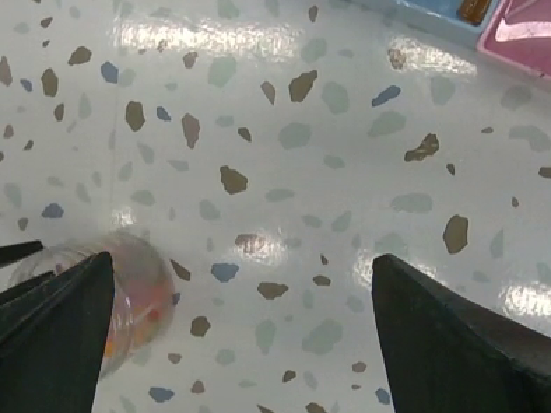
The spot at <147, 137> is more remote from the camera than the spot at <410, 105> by 0.06 meters.
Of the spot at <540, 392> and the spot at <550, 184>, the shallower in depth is the spot at <540, 392>.
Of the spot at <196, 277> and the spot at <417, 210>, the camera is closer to the spot at <417, 210>.
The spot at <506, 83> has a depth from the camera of 0.27 meters.
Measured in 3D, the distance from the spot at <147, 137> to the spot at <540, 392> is 0.31 meters.
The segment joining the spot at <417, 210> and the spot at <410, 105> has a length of 0.06 meters.
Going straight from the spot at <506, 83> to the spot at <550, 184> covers 0.05 meters.
